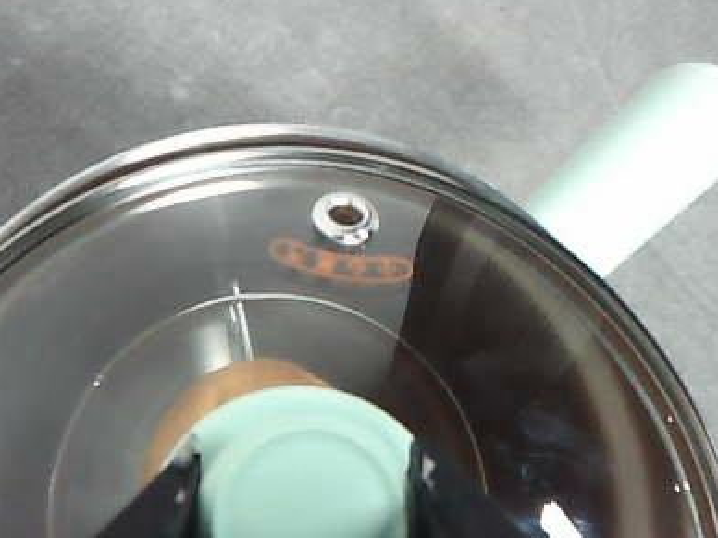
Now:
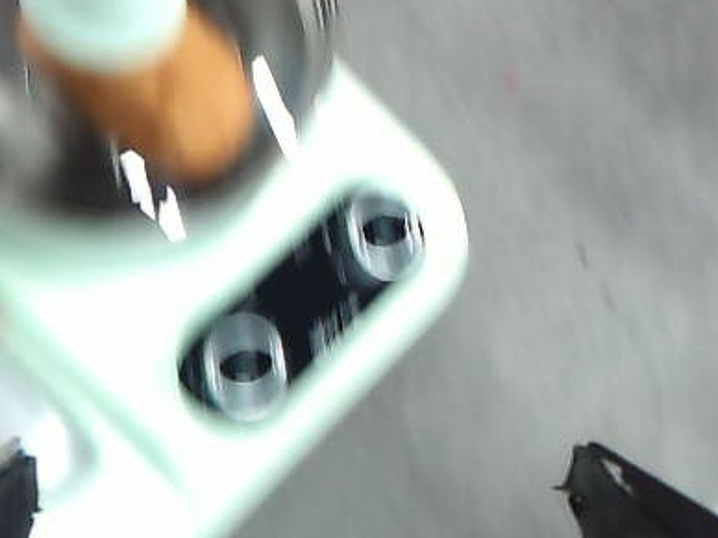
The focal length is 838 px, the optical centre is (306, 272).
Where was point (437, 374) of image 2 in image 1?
out of view
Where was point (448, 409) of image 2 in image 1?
out of view
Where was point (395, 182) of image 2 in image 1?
out of view
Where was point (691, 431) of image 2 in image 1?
out of view
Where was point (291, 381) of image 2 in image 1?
out of view
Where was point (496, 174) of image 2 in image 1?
out of view
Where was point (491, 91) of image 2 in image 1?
out of view
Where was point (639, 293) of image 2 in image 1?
out of view
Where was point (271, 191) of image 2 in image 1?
out of view
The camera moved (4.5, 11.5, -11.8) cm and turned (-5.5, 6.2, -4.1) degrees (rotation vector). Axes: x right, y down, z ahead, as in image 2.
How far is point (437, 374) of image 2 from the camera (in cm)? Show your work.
Match in image 1: out of view, so can't triangulate
Depth by eye: about 43.3 cm
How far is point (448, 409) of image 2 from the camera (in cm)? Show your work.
Match in image 1: out of view, so can't triangulate
Depth by eye: about 43.1 cm
